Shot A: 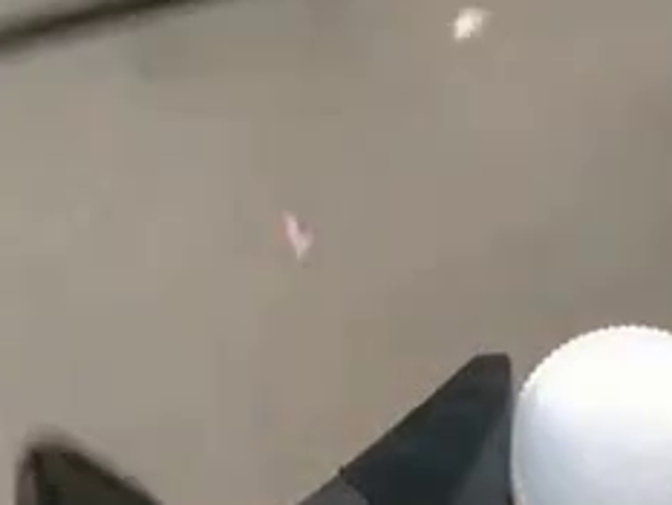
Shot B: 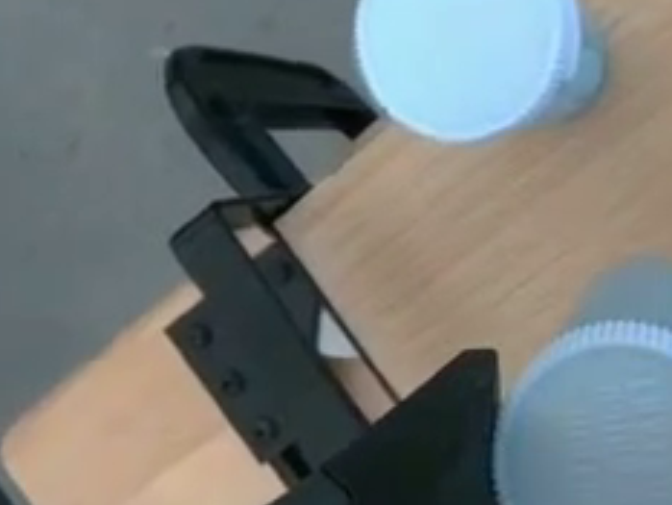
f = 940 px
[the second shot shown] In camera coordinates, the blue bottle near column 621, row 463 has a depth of 0.3 ft.
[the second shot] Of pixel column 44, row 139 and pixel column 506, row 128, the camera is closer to pixel column 506, row 128.
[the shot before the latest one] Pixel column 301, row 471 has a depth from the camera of 4.2 ft.
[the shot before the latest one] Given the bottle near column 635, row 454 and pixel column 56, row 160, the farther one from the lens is pixel column 56, row 160.
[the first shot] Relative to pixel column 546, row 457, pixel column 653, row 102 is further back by 4.4 ft.
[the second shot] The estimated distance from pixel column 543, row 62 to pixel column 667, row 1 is 0.2 ft.
